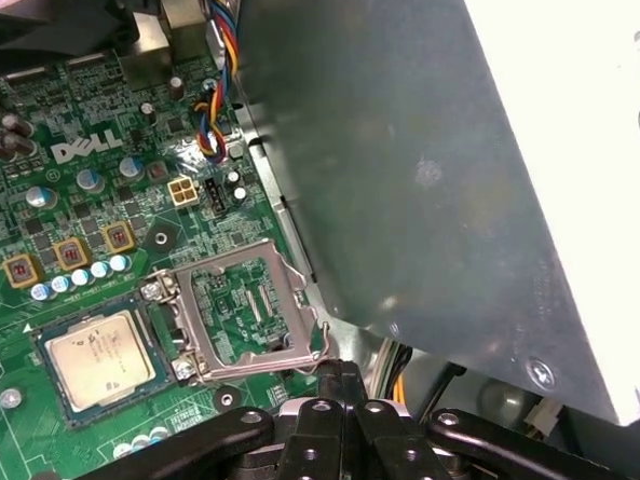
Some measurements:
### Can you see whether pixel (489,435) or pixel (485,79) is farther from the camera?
pixel (489,435)

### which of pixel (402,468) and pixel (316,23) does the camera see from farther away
pixel (316,23)

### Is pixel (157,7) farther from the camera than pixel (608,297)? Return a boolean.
true

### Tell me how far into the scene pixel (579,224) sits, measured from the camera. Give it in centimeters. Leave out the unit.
6.4

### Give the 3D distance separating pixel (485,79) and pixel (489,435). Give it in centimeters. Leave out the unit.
7.9

